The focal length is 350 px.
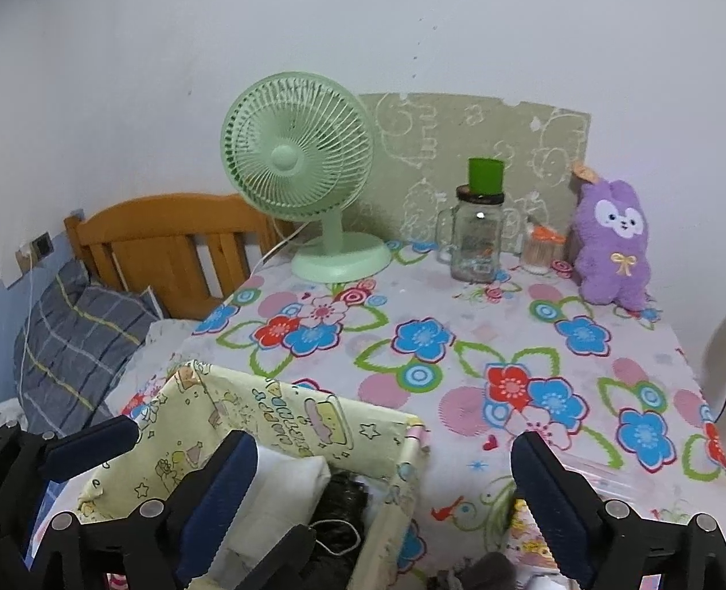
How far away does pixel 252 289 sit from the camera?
56.2cm

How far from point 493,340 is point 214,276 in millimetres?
737

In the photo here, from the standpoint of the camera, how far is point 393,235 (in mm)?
687

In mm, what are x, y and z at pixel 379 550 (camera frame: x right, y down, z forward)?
(6, 121, 137)

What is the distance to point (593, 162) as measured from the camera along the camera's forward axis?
0.486 metres

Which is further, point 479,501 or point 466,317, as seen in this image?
point 466,317

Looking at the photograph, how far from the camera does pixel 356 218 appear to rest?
2.276 feet

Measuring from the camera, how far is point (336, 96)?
1.258 ft

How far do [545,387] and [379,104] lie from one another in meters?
0.522

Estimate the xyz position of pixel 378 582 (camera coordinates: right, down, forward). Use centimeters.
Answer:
(0.5, 14.1, 13.2)

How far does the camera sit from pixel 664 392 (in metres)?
0.296

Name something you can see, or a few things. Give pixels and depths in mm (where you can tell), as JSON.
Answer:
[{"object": "plush toy", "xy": [616, 239], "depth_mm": 432}, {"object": "table", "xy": [444, 314], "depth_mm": 462}, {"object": "box", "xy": [295, 406], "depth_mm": 235}, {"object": "fan", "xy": [300, 159], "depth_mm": 418}, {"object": "pillow", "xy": [77, 343]}, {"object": "grey sock", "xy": [472, 586], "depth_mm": 153}]

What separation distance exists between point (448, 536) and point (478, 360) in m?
0.208

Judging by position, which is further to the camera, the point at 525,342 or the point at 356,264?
the point at 356,264

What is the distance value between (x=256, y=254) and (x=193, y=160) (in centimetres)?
28.2

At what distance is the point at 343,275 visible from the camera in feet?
1.828

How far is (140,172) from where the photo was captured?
0.781 meters

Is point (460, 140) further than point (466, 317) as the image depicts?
Yes
